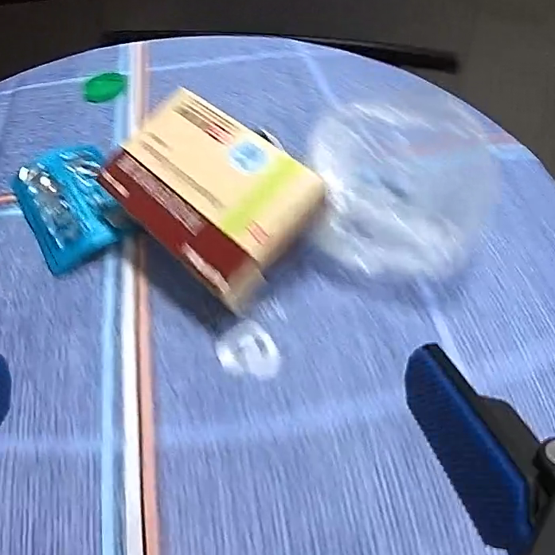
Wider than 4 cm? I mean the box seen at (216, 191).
Yes

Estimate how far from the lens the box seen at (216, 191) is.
About 24.2 cm from the camera.

